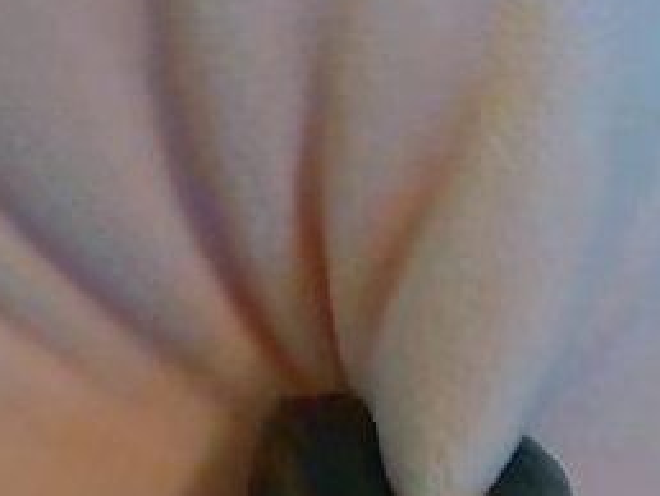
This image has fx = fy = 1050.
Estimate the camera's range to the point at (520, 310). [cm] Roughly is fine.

about 8 centimetres

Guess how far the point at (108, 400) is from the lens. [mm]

about 99 millimetres

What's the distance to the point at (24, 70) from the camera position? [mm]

about 94 millimetres

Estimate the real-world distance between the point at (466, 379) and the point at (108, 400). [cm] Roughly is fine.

about 4 centimetres

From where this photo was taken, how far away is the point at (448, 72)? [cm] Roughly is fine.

about 9 centimetres

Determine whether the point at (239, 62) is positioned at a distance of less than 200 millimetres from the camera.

yes

